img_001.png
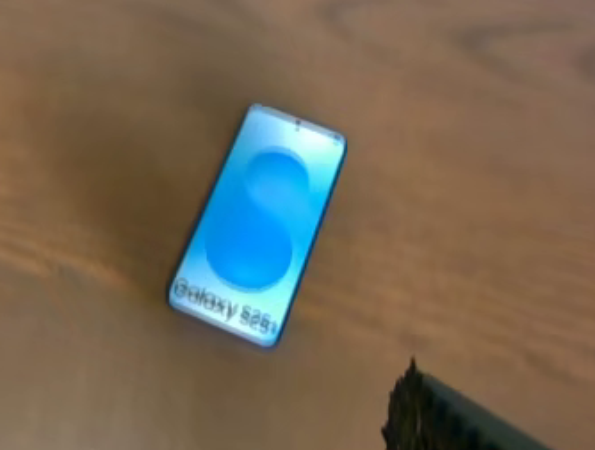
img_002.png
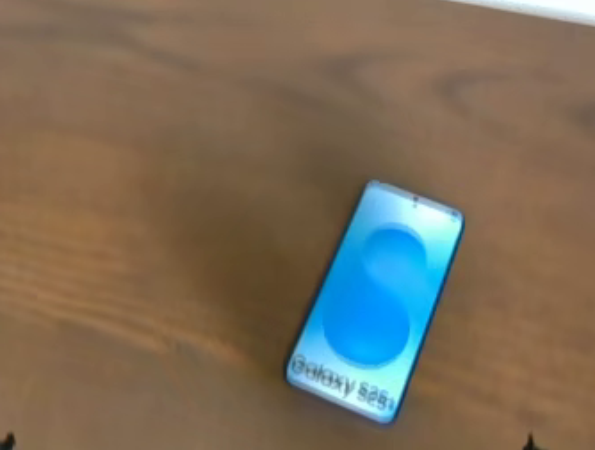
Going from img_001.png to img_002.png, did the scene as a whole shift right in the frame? yes
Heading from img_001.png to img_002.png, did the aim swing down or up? up
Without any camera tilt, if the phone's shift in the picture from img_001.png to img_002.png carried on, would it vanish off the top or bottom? bottom
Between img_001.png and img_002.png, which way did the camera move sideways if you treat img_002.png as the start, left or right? right
